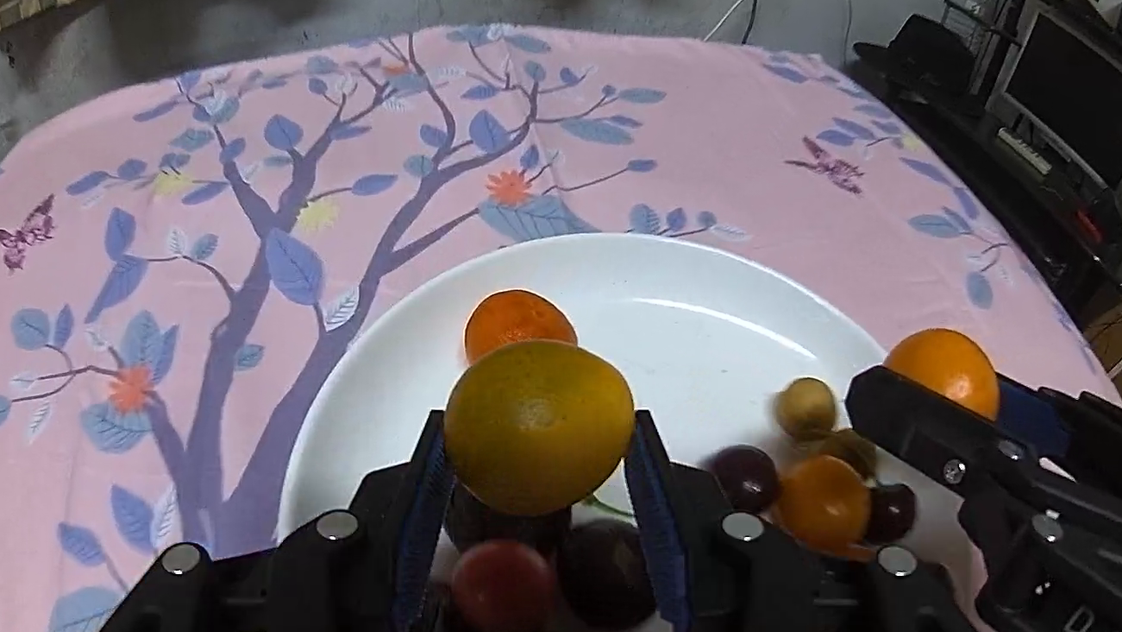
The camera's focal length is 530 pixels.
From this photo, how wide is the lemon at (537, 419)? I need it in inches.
1.5
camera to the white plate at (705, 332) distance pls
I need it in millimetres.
237
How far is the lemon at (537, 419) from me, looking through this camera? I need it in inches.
3.9
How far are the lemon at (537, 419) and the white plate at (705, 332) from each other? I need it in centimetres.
16.0
